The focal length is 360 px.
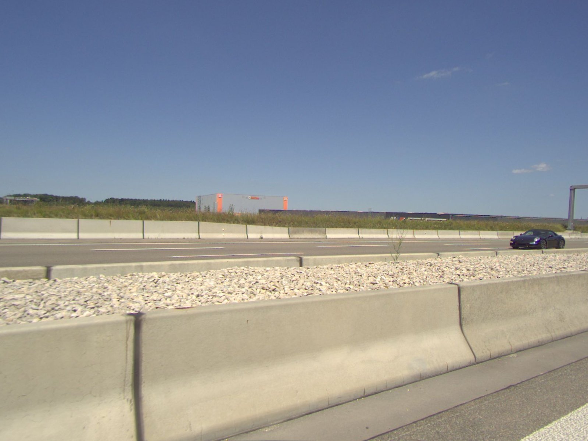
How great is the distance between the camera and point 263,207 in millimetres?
31480

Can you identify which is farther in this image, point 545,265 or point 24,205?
point 24,205

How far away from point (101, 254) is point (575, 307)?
12.9 m

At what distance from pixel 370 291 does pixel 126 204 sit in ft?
82.8

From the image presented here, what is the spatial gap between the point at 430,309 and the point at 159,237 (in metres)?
19.7

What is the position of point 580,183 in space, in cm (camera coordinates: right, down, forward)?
(4241, -529, 5625)

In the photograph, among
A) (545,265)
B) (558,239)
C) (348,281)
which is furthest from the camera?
(558,239)

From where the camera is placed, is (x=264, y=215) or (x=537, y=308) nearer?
(x=537, y=308)

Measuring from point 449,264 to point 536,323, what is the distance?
1587 mm

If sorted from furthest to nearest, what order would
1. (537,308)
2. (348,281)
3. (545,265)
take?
(545,265) → (537,308) → (348,281)

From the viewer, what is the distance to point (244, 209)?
30.1 m

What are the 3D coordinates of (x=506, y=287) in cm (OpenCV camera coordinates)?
(274, 84, 482)

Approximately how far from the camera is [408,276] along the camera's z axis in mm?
5048

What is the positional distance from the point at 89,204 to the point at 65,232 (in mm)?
4819

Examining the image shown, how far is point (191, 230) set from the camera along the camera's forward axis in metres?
23.4

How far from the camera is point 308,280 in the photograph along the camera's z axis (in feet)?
14.0

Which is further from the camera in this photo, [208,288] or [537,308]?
[537,308]

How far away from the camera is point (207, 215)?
2733 cm

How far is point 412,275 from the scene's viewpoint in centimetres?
520

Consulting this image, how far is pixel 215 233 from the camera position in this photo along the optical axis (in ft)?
79.4

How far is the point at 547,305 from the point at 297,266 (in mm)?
3648

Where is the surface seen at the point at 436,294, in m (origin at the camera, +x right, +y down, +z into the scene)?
(1.57, 0.79, 4.09)

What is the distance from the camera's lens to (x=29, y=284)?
365 cm
